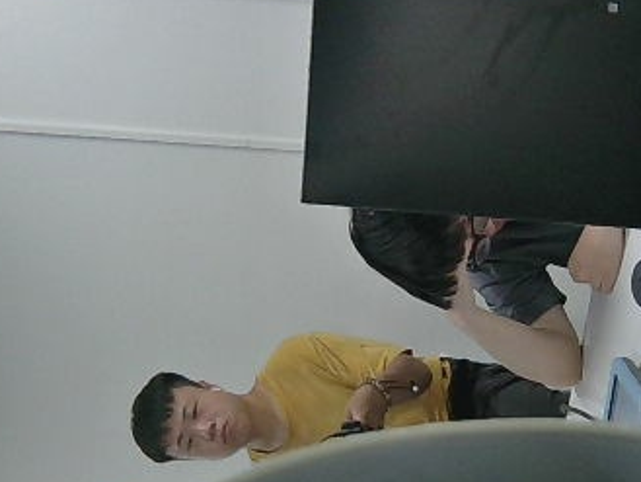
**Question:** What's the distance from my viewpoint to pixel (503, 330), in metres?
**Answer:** 1.410m

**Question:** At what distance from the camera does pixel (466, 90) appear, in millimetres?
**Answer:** 733mm

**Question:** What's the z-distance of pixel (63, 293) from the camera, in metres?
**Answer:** 2.862m

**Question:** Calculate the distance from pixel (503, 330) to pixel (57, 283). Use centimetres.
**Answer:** 180.9cm

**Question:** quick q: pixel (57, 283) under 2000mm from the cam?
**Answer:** No

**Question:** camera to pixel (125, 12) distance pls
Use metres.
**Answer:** 2.571m

